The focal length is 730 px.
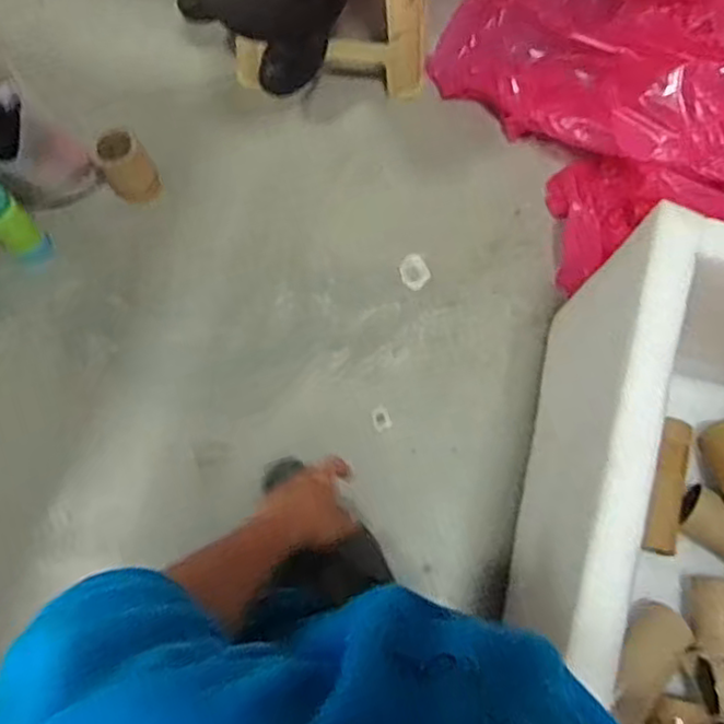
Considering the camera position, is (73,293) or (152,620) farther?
(73,293)

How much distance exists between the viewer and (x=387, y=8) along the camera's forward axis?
1367 mm

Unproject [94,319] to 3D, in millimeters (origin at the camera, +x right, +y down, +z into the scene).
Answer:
(-525, -88, 1454)

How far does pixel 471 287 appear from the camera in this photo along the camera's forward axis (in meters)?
1.484

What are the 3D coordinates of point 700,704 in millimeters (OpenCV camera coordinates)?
(486, 481, 1127)

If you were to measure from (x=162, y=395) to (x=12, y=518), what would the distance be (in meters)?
0.335

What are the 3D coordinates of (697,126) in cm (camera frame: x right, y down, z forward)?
(64.0, -44.8, 133.0)

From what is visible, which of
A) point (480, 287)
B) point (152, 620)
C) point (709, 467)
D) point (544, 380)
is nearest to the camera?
point (152, 620)

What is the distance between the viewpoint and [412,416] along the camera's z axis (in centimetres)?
140.5

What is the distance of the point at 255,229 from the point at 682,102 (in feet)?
2.906

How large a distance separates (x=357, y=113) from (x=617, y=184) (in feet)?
1.876

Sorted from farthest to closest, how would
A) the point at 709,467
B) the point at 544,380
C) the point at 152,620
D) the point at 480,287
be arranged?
1. the point at 480,287
2. the point at 544,380
3. the point at 709,467
4. the point at 152,620

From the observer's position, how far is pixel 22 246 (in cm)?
138.4

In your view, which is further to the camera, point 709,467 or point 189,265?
point 189,265

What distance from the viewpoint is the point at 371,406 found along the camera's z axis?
142.0cm

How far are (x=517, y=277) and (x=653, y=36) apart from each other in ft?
1.888

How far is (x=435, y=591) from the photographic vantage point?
134.9 cm

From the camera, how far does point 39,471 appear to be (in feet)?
4.663

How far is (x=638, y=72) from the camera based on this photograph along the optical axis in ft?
4.669

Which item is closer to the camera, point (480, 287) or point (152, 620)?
point (152, 620)

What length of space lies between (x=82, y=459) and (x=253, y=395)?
0.334 m

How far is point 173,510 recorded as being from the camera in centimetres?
138.7

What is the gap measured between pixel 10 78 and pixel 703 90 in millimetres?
1297
